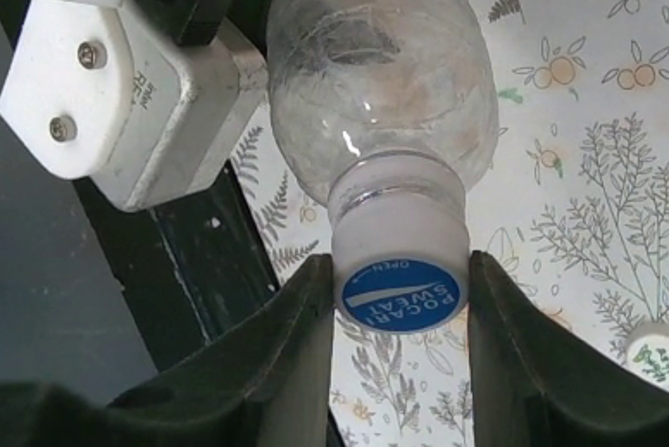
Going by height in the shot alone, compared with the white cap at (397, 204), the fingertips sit lower.
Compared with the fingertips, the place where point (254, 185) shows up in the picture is higher.
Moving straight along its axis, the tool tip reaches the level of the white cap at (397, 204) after 0.6cm.
